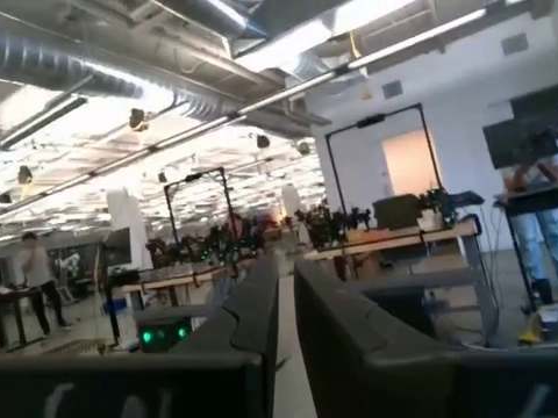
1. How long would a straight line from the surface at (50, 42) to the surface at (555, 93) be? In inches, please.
Roughly 188.9 in in a straight line.
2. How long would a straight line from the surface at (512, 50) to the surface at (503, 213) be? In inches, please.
Roughly 91.6 in in a straight line.
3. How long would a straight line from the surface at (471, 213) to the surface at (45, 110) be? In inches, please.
Roughly 159.4 in in a straight line.
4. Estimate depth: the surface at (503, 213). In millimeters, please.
It's roughly 2879 mm from the lens.
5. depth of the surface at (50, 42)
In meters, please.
The depth is 2.548 m.
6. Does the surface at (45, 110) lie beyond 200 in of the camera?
Nope.
